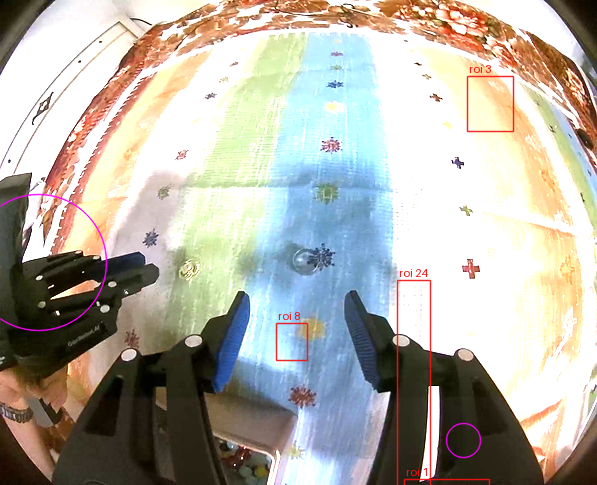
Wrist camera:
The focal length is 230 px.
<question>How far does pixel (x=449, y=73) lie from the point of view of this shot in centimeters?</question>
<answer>24.9</answer>
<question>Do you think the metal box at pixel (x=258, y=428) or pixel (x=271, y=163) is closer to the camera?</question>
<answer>metal box at pixel (x=258, y=428)</answer>
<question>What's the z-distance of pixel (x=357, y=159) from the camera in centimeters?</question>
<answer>21.2</answer>
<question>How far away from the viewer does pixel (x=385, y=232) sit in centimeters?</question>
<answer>18.6</answer>
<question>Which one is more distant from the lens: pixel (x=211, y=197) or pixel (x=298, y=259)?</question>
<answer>pixel (x=211, y=197)</answer>
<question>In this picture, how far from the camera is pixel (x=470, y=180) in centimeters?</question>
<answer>18.7</answer>
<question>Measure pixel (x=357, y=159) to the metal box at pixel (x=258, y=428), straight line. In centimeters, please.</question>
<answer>26.8</answer>
